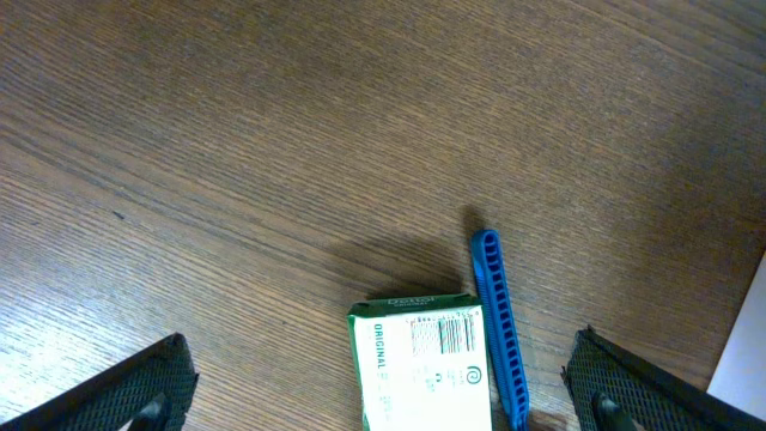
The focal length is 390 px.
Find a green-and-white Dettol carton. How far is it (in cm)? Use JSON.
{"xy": [419, 347], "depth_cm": 15.5}
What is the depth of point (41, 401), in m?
0.183
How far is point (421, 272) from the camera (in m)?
0.183
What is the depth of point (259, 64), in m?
0.182
